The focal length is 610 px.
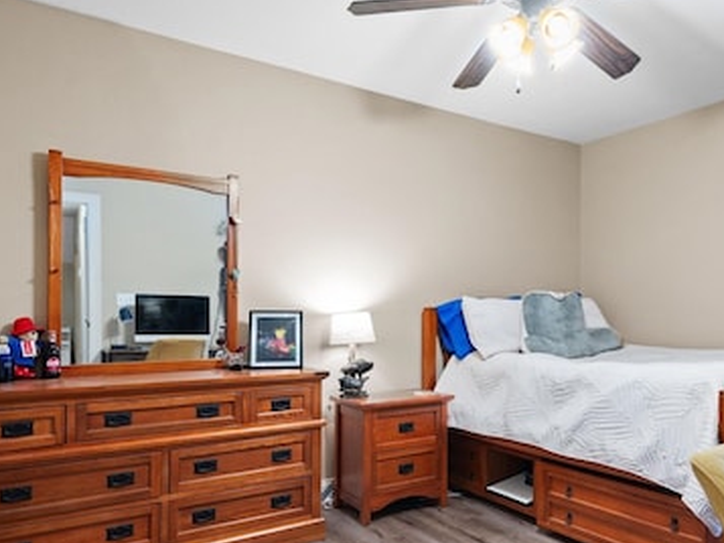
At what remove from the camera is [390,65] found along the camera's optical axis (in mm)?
3566

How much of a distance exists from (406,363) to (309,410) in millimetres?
1065

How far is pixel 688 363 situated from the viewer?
2673 millimetres

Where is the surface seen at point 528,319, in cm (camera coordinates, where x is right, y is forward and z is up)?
(104, 363, -30)

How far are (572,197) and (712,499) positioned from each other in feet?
13.3

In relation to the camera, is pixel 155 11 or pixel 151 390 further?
pixel 155 11

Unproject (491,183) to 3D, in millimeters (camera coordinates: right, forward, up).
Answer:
(960, 4373, 637)

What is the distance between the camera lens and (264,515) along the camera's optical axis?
286 cm

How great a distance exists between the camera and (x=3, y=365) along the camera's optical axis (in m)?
2.83

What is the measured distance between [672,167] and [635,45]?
1.26 m

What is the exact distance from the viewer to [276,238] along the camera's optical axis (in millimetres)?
3618

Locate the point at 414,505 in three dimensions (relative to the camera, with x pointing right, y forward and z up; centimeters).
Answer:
(31, 340, -136)

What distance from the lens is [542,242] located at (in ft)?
15.1

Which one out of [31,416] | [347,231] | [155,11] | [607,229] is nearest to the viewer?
[31,416]

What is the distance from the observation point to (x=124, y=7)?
3.18 metres

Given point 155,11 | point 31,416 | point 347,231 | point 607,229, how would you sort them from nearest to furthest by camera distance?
1. point 31,416
2. point 155,11
3. point 347,231
4. point 607,229

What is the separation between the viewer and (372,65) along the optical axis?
3.59m

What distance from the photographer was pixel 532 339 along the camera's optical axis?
11.6ft

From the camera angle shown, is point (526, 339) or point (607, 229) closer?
point (526, 339)

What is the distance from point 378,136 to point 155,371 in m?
1.92

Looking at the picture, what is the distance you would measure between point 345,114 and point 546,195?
68.7 inches

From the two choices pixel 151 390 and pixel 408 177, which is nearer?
pixel 151 390

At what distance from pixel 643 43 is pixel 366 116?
168 centimetres
